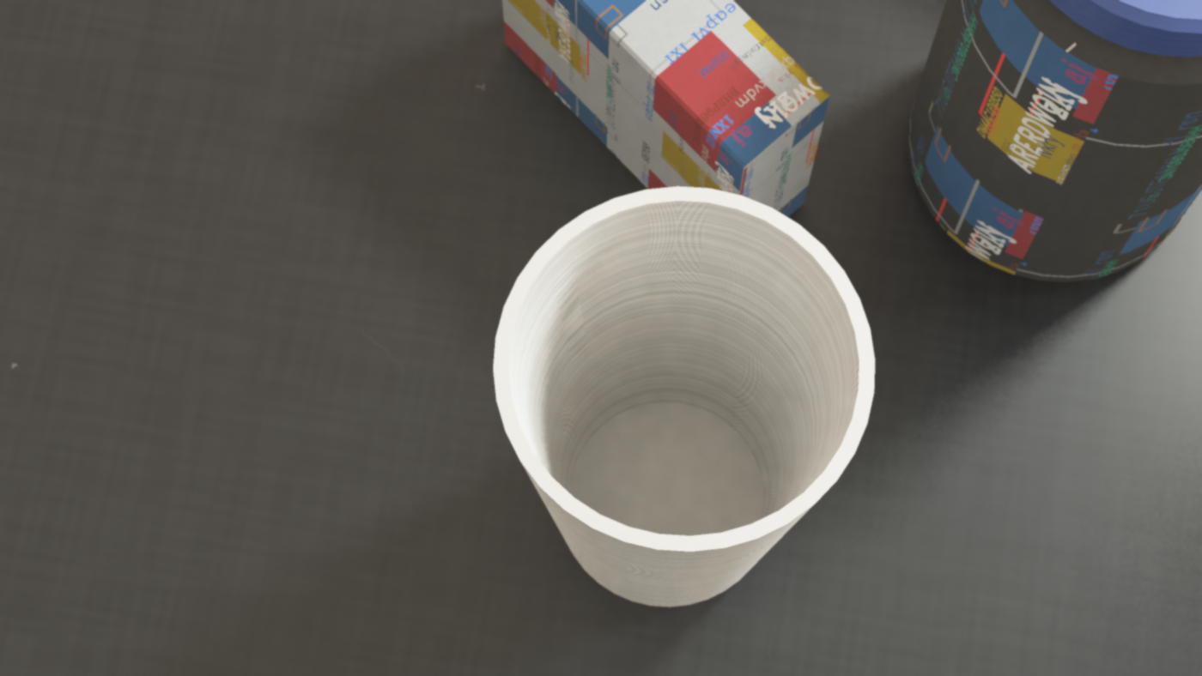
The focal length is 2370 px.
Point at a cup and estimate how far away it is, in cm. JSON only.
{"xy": [682, 386], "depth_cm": 57.1}
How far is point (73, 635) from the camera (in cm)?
56.7
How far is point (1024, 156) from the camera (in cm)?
52.7
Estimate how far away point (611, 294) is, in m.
0.51
